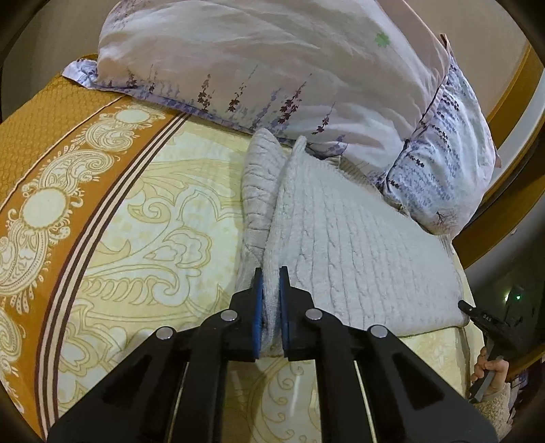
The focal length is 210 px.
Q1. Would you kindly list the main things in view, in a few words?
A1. Bed, patterned sheet, floral pillows, folded pale fabric, black gripper

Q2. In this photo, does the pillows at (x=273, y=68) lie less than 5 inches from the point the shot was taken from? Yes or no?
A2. no

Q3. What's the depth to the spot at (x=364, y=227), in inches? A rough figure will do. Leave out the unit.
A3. 8

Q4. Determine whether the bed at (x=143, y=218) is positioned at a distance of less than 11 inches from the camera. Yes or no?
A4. yes

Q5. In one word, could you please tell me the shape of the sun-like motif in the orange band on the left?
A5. Round

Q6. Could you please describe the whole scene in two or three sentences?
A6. A pale fabric item lies folded on a bed covered with a yellowish patterned sheet that has an orange-brown decorative band on the left. Whitish pillows with a purple floral print rest behind it. Black gripper jaws reach in from the bottom of the photo.

